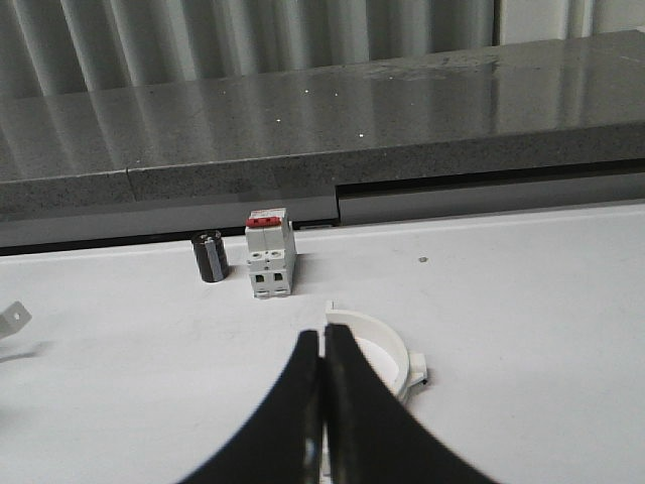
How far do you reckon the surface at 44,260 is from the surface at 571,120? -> It's about 61.7 centimetres.
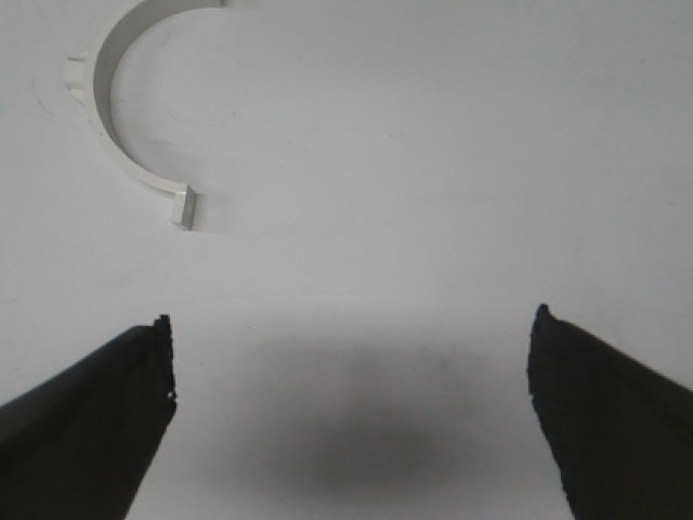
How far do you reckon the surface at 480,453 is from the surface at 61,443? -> It's about 24.6 centimetres.
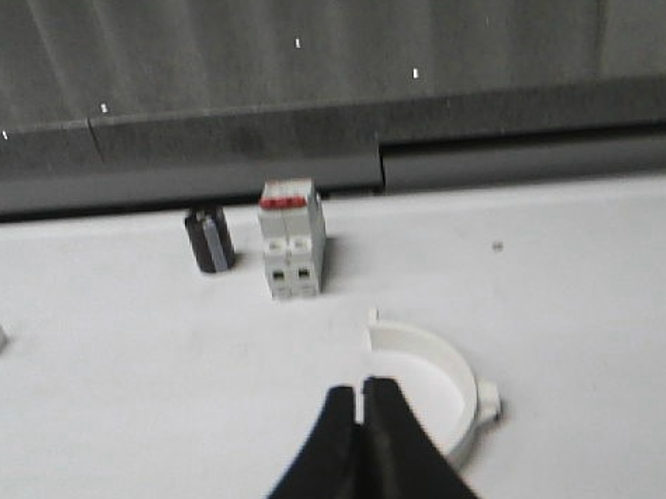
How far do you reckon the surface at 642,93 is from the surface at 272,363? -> It's about 34.1 centimetres.
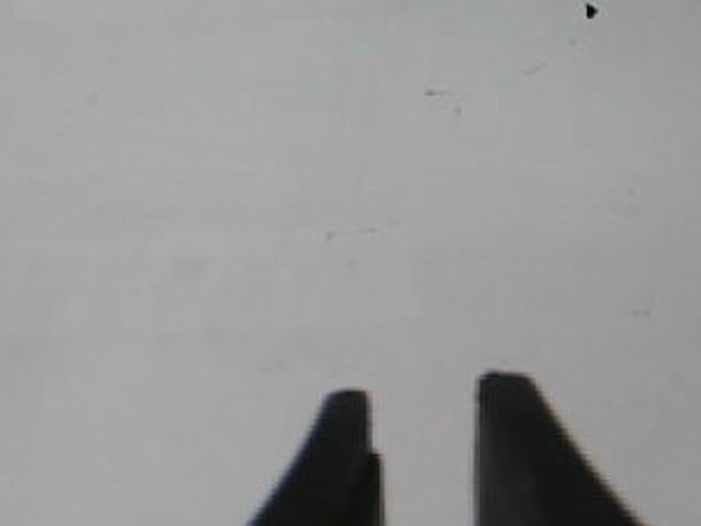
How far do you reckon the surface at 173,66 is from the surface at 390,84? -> It's about 7.0 centimetres.
